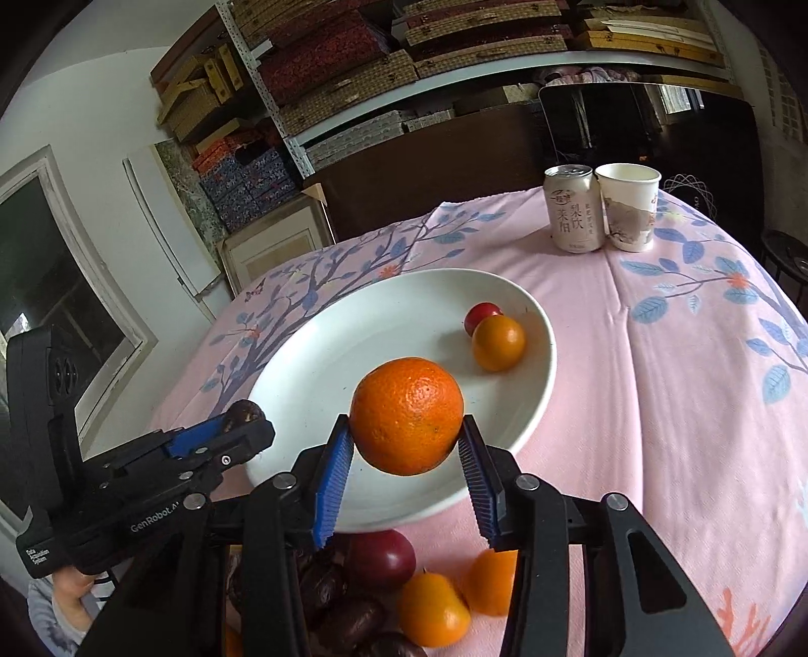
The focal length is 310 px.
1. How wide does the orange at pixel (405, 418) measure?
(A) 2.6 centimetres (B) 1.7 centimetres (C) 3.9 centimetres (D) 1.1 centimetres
(C) 3.9 centimetres
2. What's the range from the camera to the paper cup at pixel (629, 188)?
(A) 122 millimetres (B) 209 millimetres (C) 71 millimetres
(B) 209 millimetres
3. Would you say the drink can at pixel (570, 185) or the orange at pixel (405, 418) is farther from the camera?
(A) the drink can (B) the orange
(A) the drink can
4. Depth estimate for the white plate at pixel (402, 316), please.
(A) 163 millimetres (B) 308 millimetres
(B) 308 millimetres
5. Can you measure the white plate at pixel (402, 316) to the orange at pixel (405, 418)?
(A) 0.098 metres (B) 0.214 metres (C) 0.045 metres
(B) 0.214 metres
